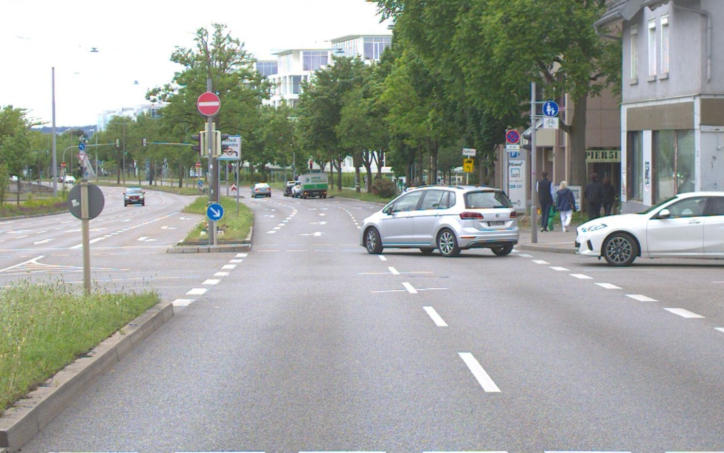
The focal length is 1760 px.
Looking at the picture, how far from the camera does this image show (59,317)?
1567 cm

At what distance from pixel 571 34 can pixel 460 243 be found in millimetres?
20987

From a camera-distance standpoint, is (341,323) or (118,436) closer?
(118,436)

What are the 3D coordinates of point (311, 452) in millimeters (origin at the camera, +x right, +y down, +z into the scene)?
(-296, 1309, 10274)

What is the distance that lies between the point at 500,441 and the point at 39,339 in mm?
4824

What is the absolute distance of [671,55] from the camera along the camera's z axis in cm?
5005

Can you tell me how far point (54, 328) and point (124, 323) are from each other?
1728 mm

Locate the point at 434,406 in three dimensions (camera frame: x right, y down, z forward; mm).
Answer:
(505, 1248, 12313)

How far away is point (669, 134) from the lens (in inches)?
1968

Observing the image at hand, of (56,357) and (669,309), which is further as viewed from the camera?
(669,309)

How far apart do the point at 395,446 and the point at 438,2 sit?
174 ft

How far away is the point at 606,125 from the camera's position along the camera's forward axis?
7446 centimetres

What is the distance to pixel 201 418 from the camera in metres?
11.5

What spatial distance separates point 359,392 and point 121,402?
6.05 ft

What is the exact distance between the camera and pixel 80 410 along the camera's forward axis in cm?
1190

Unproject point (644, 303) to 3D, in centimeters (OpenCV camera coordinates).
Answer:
(373, 102, 2330)

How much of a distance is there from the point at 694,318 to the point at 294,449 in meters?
11.0

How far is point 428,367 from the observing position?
14.9 metres

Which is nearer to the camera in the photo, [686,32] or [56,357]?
[56,357]

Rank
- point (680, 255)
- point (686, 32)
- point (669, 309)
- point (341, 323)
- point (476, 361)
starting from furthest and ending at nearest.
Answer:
point (686, 32), point (680, 255), point (669, 309), point (341, 323), point (476, 361)

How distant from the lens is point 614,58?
61.6 meters

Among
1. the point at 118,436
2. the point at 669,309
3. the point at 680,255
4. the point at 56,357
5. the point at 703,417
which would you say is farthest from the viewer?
the point at 680,255

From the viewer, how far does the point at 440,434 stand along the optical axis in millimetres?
10932
